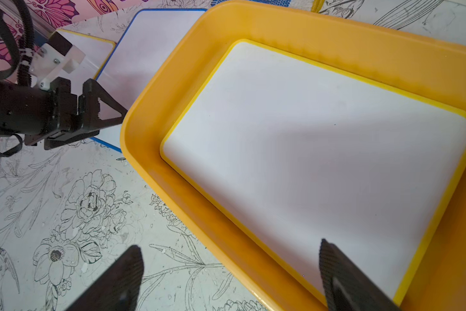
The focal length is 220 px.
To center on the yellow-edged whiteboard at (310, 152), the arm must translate right.
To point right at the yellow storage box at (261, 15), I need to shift four centimetres to the right and nine centimetres up.
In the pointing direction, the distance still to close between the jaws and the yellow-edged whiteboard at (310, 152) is fifteen centimetres.
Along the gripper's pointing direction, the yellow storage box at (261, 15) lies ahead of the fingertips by twenty-seven centimetres.
